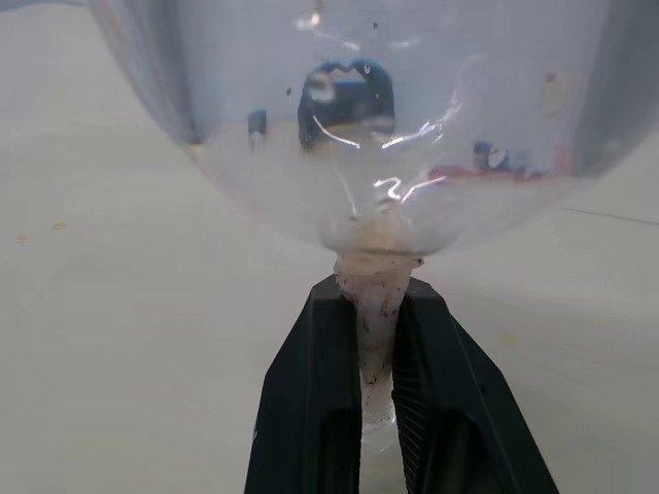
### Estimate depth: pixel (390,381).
The depth is 8.5cm.

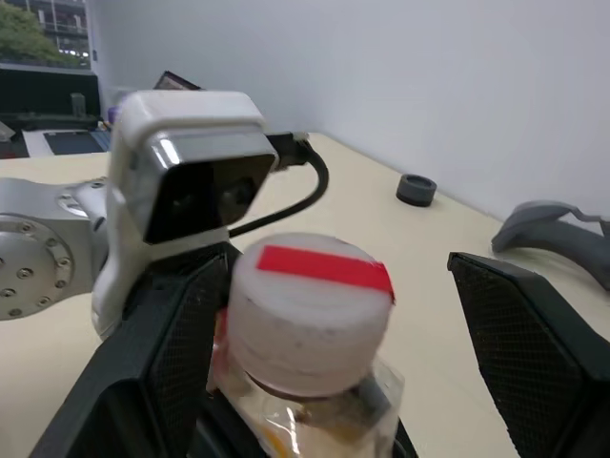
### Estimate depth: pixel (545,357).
The depth is 6.5cm.

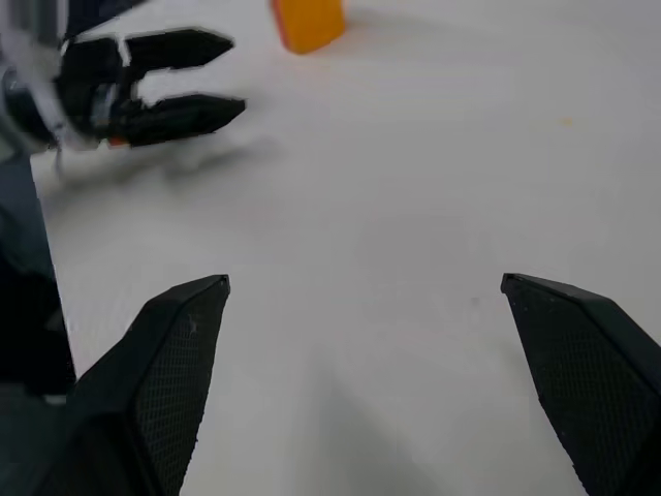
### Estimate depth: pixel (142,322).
The depth is 7.1cm.

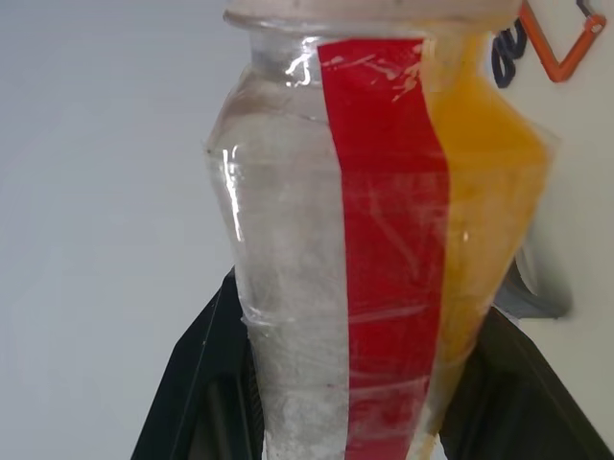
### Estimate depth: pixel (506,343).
The depth is 6.4cm.

